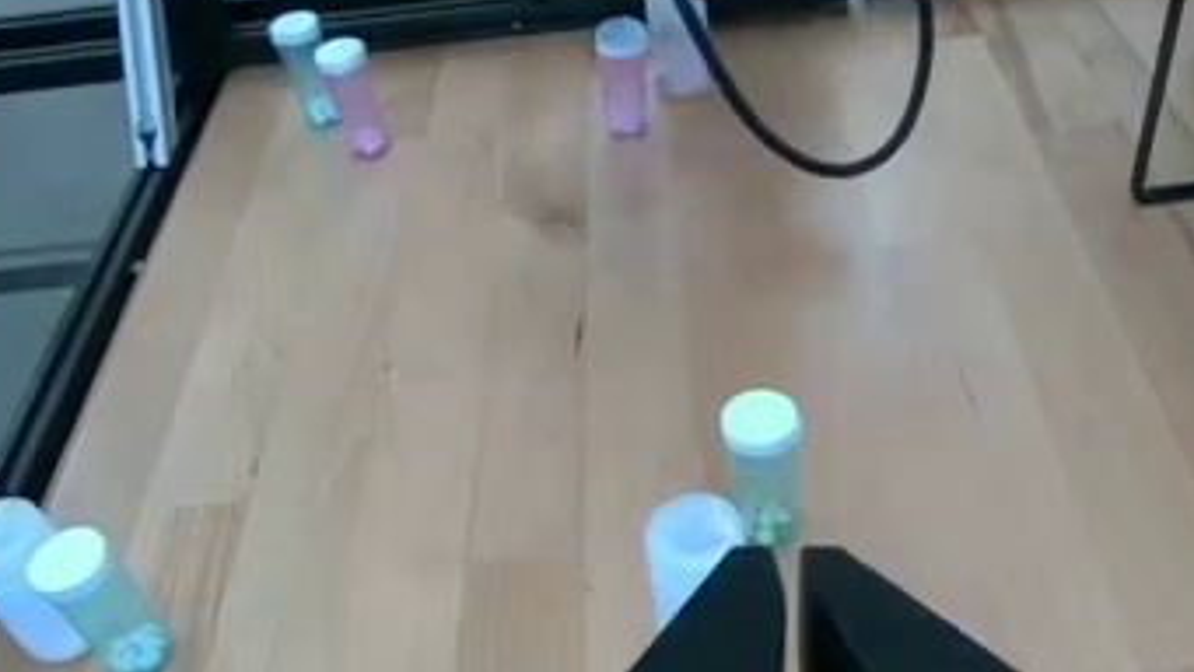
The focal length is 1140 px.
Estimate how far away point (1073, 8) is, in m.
0.69
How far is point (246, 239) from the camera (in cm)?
60.8
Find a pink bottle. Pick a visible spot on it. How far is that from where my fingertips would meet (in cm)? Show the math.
Where the fingertips would meet: at (793, 597), depth ~ 10.9 cm
Pink bottle: at (341, 57), depth ~ 63.7 cm
Forward = object depth - fingertip depth = 63.7 - 10.9 = 52.8 cm
Right of the fingertips ~ -20.4 cm
Down from the fingertips ~ -21.5 cm
Straight-line distance = sqrt(forward**2 + right**2 + down**2) = sqrt(52.8**2 + (-20.4)**2 + (-21.5)**2) = 60.5 cm
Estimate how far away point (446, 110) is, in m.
0.68
